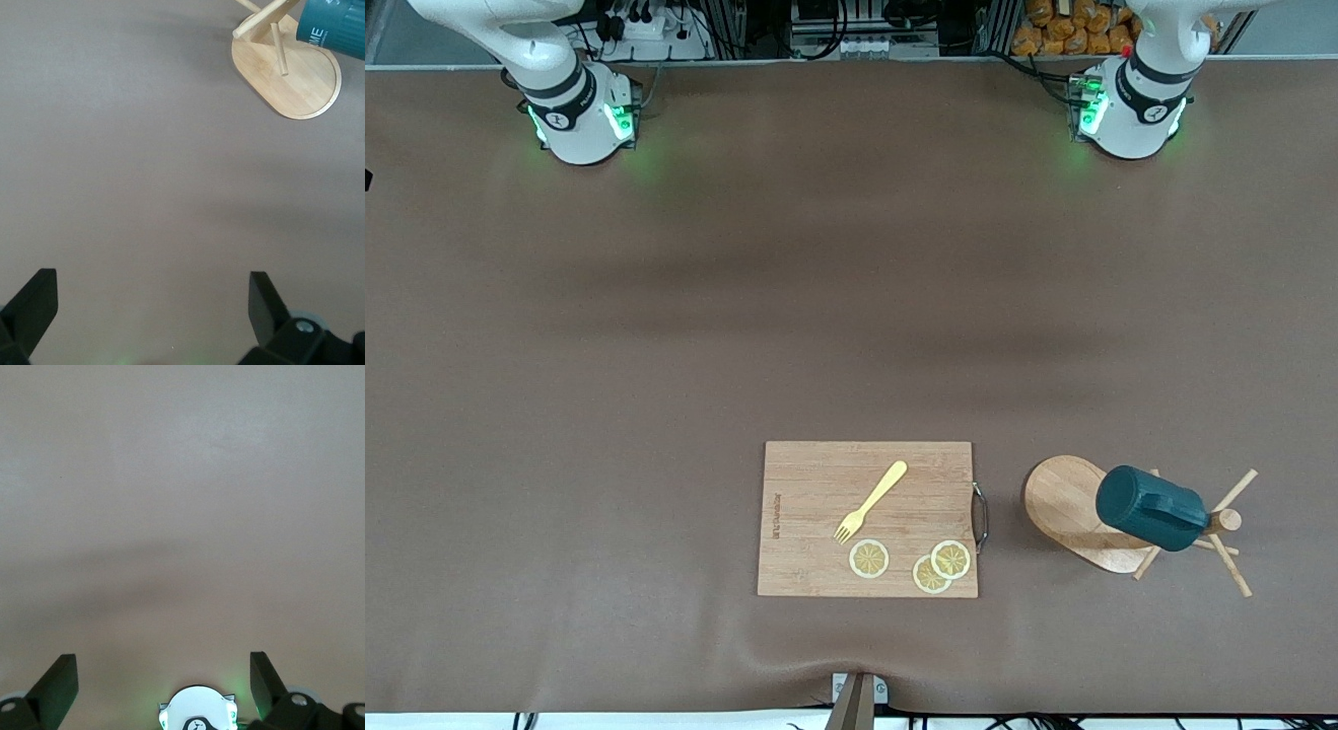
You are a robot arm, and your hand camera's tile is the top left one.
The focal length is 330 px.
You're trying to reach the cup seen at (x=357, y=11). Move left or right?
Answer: right
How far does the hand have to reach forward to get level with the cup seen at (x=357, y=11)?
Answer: 17.5cm
